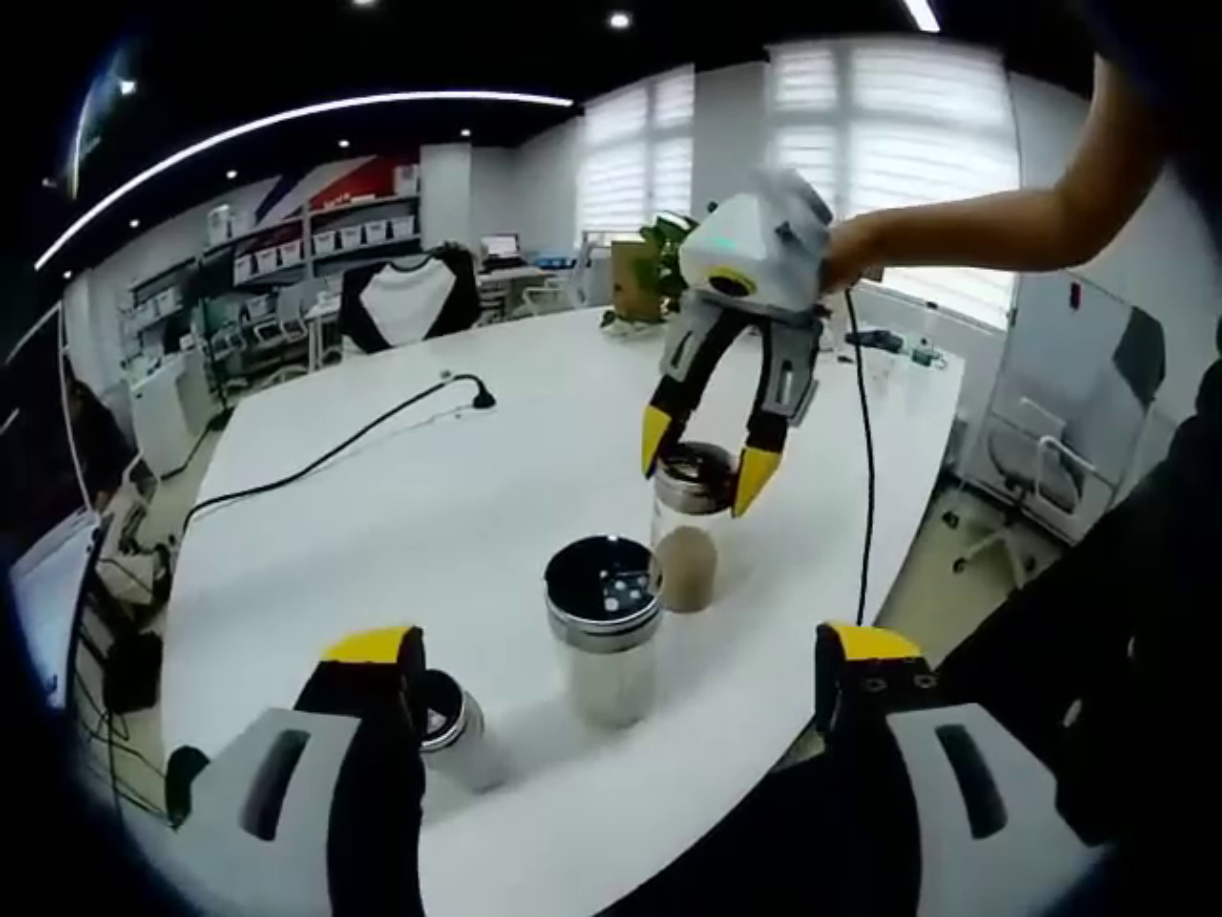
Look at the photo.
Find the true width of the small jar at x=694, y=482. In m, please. My estimate is 0.045 m.
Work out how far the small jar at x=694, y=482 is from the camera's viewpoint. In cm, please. Looks like 24.4 cm.
